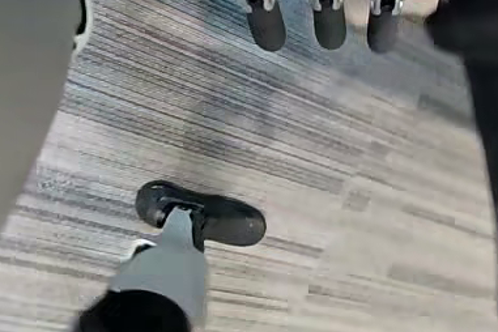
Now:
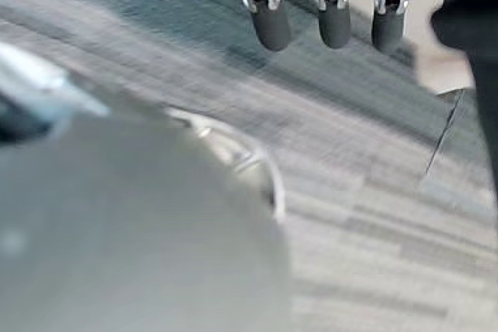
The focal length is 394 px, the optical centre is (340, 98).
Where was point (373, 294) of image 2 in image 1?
[441, 311]
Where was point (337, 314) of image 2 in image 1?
[406, 325]
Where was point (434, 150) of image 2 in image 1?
out of view
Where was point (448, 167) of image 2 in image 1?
out of view
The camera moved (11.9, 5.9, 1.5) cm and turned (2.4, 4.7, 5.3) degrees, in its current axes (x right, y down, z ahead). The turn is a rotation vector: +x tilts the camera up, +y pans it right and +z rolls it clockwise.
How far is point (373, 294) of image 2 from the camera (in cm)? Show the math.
Match in image 1: (441, 311)
Lens distortion: small
Corrected for the turn = (441, 311) rotated by (-2.4, -4.7, -5.3) degrees = (429, 319)
Parallax in x = 429 - 373 = 56 px
Pixels from centre = 429 - 340 = 89 px
Depth = (focal length * move right - pixels from centre * move ahead) / parallax = (394 * 11.9 - 89 * 1.5) / 56 = (4688.6 - 133.5) / 56 = 4555.1 / 56 = 81.3 cm
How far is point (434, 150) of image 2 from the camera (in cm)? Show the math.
Match in image 1: out of view, so can't triangulate
Estimated depth ~ 78.8 cm
